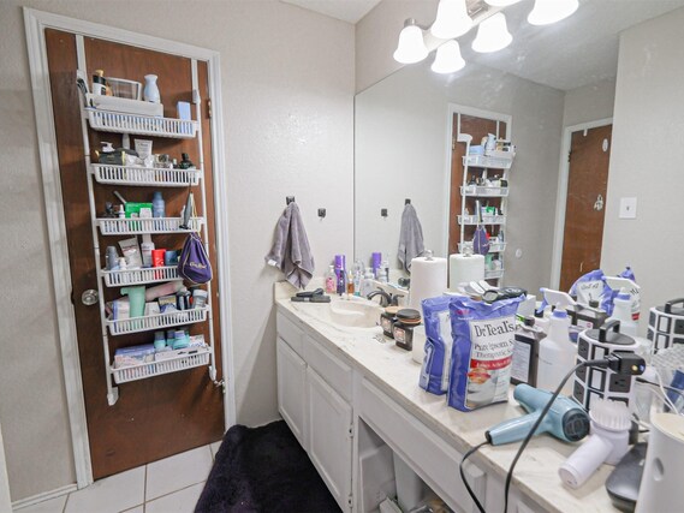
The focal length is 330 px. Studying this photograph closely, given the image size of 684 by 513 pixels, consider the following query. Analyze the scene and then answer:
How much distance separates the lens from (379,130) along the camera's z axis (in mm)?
2062

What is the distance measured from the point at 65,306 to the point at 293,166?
4.51 feet

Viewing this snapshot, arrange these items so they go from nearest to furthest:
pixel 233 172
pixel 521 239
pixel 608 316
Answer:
pixel 608 316 → pixel 521 239 → pixel 233 172

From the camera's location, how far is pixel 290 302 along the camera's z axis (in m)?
2.01

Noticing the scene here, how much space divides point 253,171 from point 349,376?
129cm

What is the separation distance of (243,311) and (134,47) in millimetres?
1469

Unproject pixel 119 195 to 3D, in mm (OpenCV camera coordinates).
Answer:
(-1058, -292, 1574)

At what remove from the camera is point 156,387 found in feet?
5.91

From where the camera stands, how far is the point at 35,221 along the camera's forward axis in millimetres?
1497

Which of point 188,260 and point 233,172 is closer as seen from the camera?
point 188,260

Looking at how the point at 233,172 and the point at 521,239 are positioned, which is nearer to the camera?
the point at 521,239

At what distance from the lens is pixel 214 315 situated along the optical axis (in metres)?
1.91

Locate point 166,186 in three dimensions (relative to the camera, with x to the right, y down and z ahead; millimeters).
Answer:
(-897, -357, 1688)

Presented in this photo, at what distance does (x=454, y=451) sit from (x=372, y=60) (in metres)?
2.08

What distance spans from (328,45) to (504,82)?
121 centimetres

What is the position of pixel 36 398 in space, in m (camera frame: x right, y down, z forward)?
(-1.45, 0.67, 1.57)

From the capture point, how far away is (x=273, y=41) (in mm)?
1912

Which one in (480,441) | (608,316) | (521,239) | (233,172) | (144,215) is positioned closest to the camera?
(480,441)

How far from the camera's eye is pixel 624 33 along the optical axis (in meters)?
0.96

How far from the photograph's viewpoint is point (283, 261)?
2.04 m

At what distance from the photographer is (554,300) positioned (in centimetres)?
111

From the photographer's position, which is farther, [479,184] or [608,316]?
[479,184]

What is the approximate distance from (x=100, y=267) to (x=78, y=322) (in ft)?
1.00
